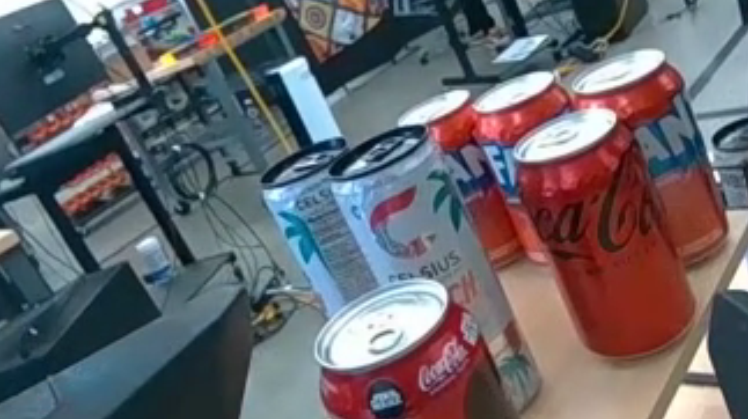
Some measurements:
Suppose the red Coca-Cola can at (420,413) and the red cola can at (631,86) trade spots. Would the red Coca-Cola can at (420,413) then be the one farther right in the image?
Yes.
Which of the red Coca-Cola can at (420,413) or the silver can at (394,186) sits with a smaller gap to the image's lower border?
The red Coca-Cola can.
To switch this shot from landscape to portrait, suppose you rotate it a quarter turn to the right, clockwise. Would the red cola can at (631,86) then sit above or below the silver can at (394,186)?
Below.
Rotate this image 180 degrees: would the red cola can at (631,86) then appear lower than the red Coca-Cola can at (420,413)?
Yes.
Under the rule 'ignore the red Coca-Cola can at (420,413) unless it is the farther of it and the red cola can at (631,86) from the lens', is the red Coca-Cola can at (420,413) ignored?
Yes.
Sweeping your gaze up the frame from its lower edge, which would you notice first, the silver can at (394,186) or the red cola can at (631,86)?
The silver can.
